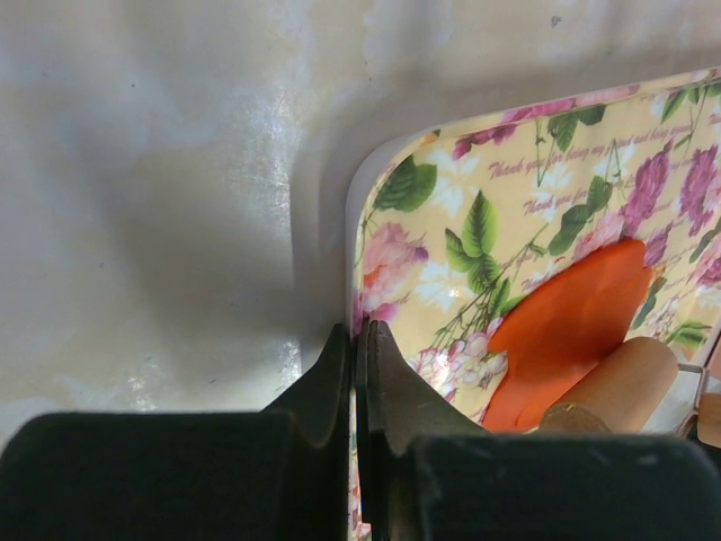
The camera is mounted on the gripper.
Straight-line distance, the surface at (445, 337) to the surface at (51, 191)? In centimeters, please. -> That's roughly 12.9 centimeters.
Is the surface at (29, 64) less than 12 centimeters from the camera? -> Yes.
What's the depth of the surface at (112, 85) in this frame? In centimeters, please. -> Depth: 8.7 centimeters.
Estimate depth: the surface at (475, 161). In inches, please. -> Somewhere near 5.6 inches.
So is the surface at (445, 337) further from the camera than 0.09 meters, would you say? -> Yes.
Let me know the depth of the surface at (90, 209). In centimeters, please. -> Estimated at 9.5 centimeters.
